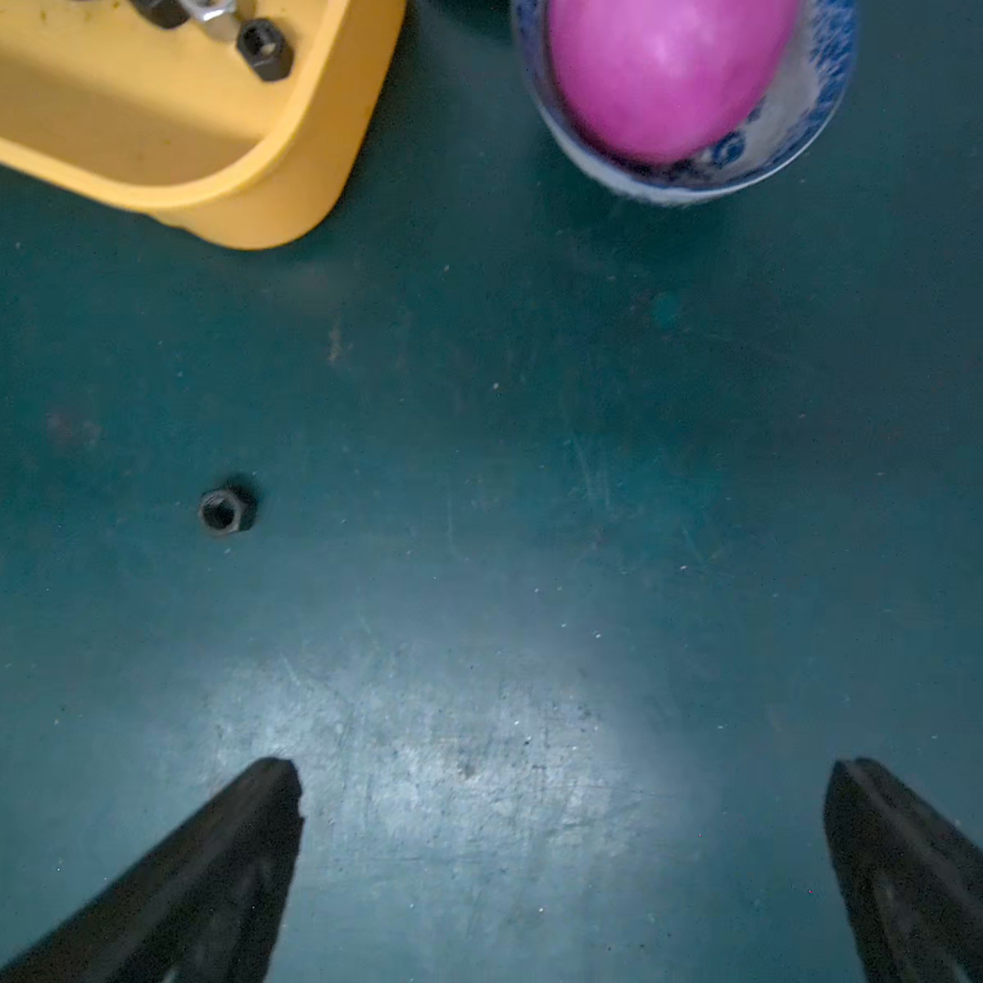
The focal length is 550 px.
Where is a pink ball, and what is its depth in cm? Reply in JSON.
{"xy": [665, 70], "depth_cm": 17.7}
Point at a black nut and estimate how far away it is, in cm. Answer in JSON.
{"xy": [228, 506], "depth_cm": 22.8}
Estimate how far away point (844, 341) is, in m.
0.24
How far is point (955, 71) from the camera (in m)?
0.25
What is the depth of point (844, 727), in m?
0.24
